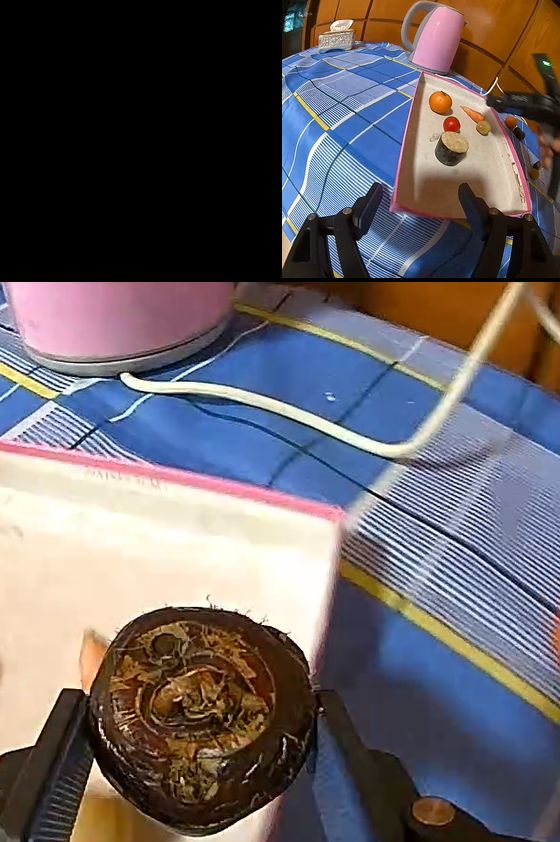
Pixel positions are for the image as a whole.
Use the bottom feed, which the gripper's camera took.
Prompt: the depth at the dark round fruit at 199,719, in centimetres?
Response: about 10.2 cm

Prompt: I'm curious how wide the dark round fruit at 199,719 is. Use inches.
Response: about 1.8 in

